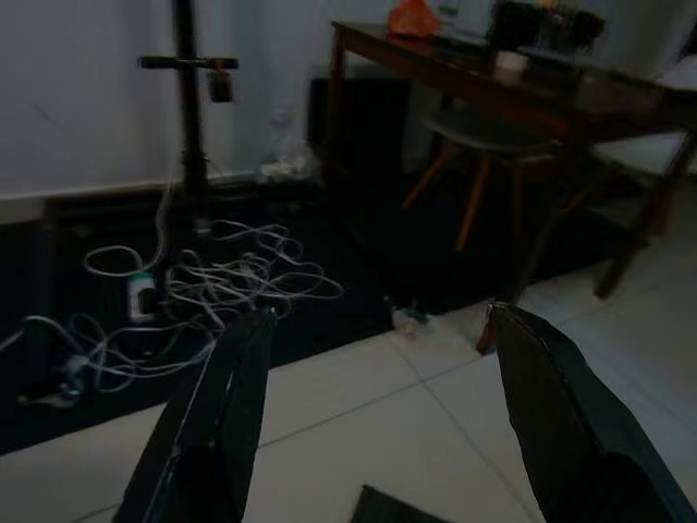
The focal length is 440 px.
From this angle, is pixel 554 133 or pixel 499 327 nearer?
pixel 499 327

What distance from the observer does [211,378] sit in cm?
7.8

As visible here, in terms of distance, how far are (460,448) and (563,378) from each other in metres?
0.966

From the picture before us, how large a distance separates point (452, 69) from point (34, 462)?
121.1cm

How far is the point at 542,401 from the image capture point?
8.2cm

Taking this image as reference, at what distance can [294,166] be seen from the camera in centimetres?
153.9

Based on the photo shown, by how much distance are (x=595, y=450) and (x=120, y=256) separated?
1415mm

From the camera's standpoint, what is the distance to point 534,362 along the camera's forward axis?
0.286 feet

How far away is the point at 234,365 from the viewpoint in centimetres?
8.0

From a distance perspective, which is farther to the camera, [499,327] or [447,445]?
[447,445]

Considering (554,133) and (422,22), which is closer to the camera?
(554,133)

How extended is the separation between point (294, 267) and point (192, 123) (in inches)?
19.97

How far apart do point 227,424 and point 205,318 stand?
3.709 feet

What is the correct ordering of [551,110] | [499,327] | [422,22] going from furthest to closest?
1. [422,22]
2. [551,110]
3. [499,327]

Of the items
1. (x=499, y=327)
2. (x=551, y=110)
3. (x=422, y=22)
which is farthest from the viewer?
(x=422, y=22)

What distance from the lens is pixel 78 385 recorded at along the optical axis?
94.4 cm

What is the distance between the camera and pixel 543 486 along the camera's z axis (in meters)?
0.081

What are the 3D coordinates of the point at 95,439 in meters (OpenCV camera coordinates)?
(-0.508, 0.363, 0.893)

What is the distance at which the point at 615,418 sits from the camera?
0.232 ft

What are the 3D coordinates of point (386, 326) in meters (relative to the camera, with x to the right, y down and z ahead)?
(0.103, 0.183, 1.203)

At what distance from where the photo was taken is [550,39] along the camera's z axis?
1222 mm

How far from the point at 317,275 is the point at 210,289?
1.020 feet

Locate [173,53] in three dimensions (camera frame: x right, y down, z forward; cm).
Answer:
(-51.9, -61.2, 131.7)
